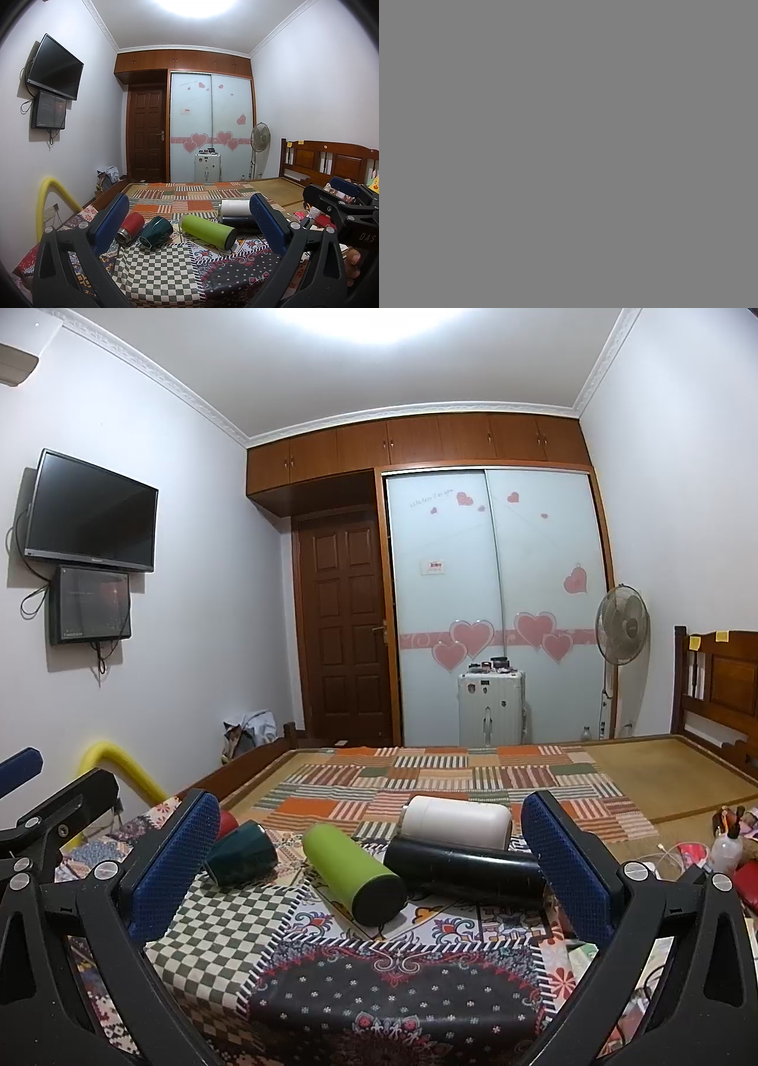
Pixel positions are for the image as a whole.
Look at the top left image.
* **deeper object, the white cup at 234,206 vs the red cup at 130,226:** The white cup
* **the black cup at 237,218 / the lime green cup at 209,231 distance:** 0.10 m
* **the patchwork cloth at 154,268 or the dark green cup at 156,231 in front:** The patchwork cloth
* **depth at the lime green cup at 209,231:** 0.35 m
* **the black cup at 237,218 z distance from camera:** 0.39 m
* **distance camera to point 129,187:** 1.38 m
